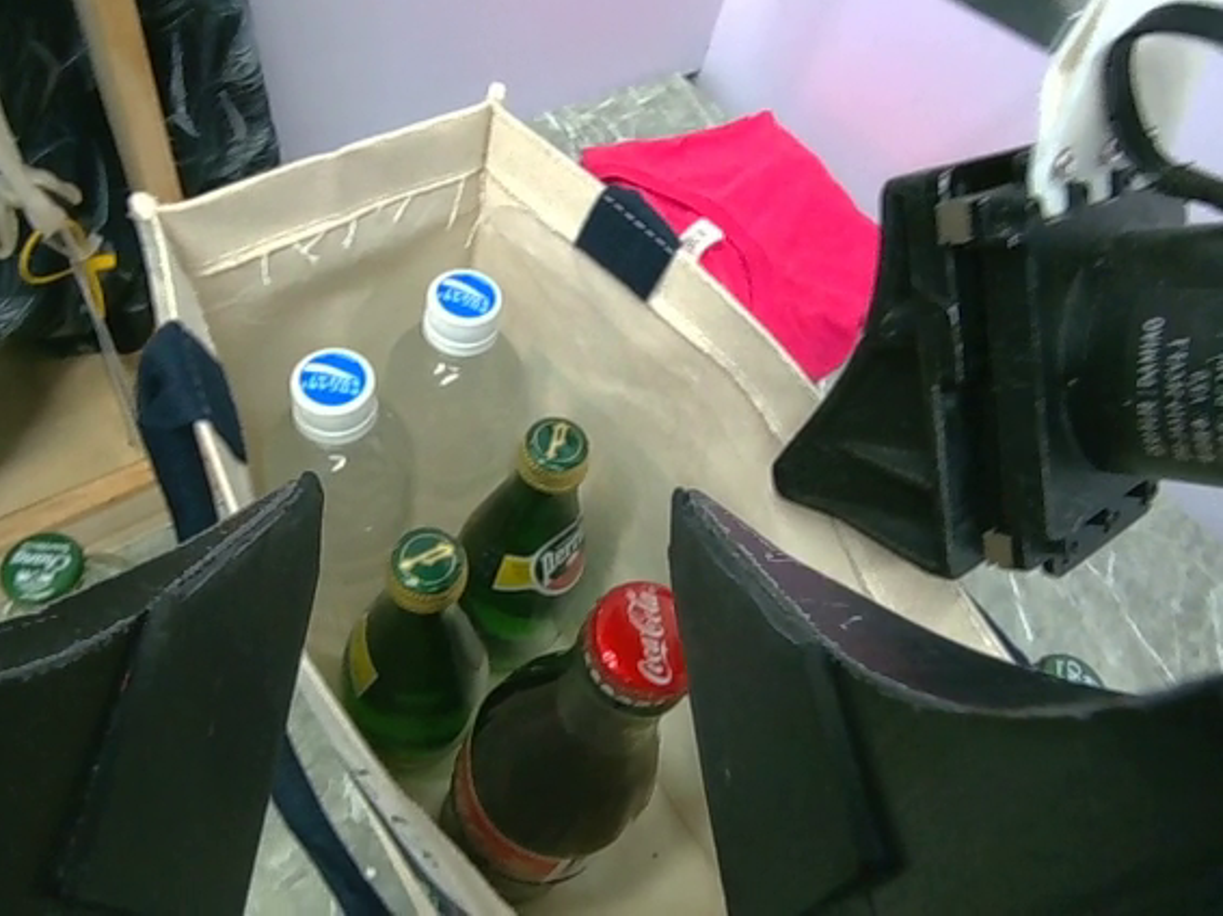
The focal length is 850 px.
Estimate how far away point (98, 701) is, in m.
0.074
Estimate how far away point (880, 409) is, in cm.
23.3
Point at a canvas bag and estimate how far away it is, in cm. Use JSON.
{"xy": [279, 266], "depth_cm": 31.2}
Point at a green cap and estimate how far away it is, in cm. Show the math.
Position in the image: (44, 564)
Edge pixels: (1, 569), (83, 569)
Span in pixels = 83 - 1 = 82 px
True span ≈ 2.7 cm
Depth = focal length * true span / span in pixels = 850 * 2.7 / 82 = 28.0 cm
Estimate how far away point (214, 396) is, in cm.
24.3
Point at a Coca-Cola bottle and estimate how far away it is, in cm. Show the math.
Position in the image: (554, 776)
Edge pixels: (516, 672), (646, 802)
Span in pixels = sqrt((646 - 516)^2 + (802 - 672)^2) = 184 px
True span ≈ 5.5 cm
Depth = focal length * true span / span in pixels = 850 * 5.5 / 184 = 25.4 cm
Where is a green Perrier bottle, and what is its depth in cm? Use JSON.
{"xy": [413, 679], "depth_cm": 33.8}
